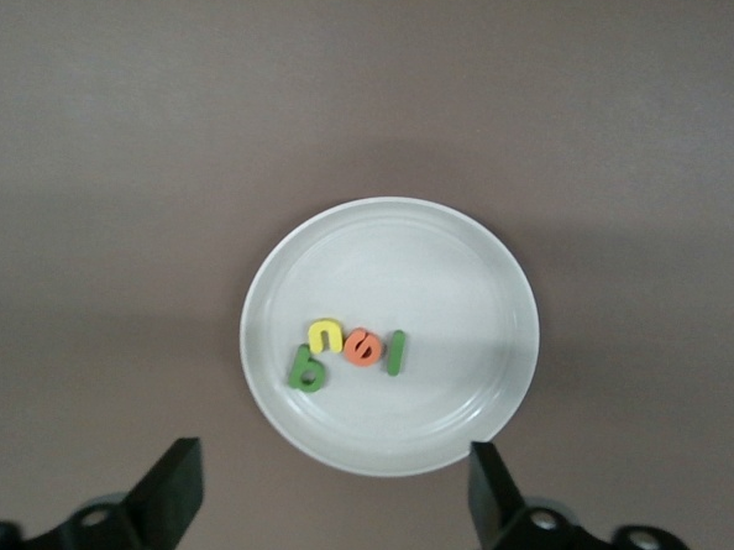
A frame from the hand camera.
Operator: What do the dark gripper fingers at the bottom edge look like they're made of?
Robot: Black plastic, by the look of it
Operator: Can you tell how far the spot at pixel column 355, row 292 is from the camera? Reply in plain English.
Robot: Roughly 33.1 centimeters.
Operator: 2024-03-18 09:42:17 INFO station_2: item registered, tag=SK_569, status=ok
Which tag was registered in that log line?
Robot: SK_569
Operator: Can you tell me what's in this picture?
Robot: A round white plate holding a few small colourful letter-shaped pieces sits on a plain brownish-grey surface, with two dark gripper fingers showing at the bottom.
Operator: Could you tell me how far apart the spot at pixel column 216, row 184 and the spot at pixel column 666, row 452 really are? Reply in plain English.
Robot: Approximately 38.2 centimeters.
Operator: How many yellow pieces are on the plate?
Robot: There is one yellow piece.
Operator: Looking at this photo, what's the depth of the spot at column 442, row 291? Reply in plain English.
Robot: It's roughly 32.9 centimeters from the lens.
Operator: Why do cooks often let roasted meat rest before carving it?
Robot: Resting helps the meat hold on to its juices when it's cut.
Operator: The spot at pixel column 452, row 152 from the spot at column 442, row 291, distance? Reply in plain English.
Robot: Close to 9.2 centimeters.
